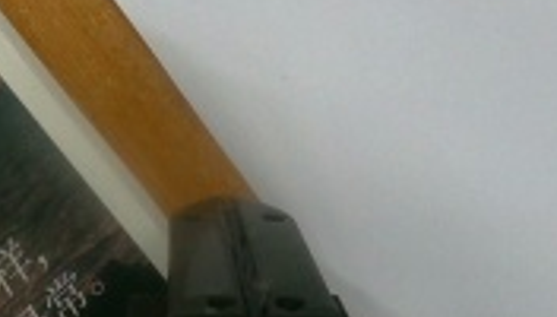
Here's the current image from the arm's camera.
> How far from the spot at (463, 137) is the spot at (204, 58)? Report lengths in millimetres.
Around 62 mm
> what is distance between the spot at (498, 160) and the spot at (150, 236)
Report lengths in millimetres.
Around 86 mm
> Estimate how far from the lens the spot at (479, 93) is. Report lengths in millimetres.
Around 172 mm
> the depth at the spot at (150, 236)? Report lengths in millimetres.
Around 112 mm
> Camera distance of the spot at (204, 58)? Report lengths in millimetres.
Around 167 mm
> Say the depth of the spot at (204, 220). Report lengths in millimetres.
Around 101 mm
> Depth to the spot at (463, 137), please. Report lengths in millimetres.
Around 165 mm
